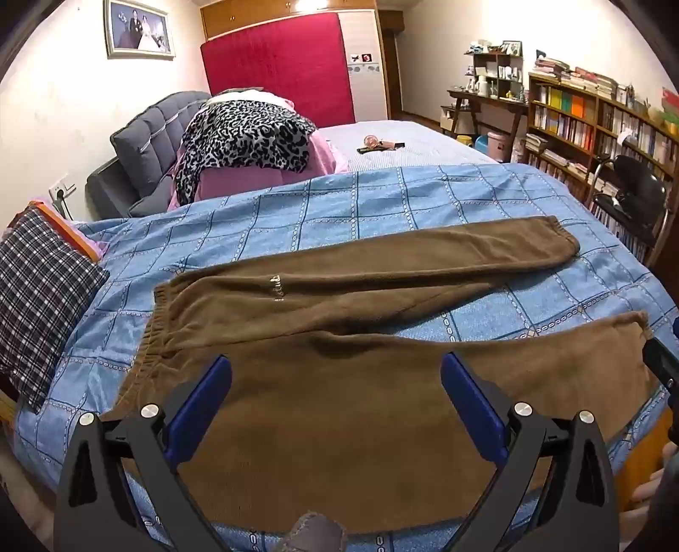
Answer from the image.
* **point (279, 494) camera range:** 0.21 meters
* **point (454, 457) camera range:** 0.22 meters
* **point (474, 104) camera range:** 2.50 meters
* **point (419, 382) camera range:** 0.30 meters
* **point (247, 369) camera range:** 0.33 meters
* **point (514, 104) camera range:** 1.62 meters
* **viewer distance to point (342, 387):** 0.31 meters
